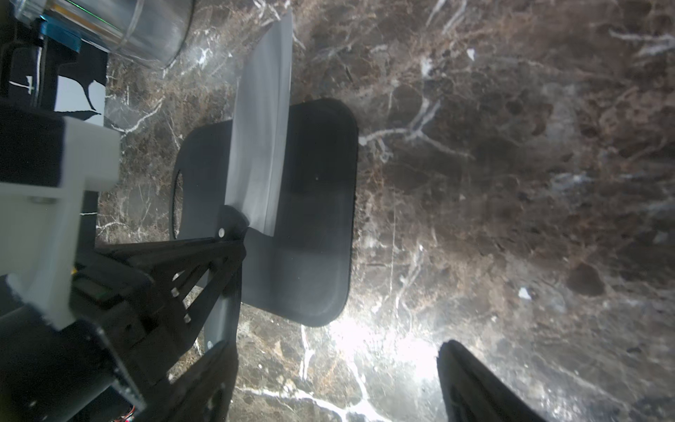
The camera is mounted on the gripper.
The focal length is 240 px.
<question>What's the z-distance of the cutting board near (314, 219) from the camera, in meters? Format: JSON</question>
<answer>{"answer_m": 0.218}</answer>
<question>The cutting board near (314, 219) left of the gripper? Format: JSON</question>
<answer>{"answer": true}</answer>
